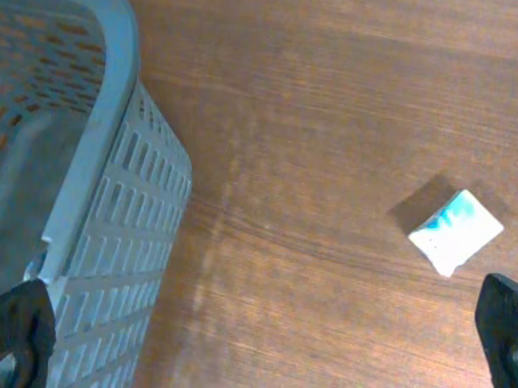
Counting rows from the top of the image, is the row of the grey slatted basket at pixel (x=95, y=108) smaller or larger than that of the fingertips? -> smaller
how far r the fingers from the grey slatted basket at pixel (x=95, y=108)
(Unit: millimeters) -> 168 mm
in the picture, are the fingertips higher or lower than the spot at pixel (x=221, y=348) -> higher
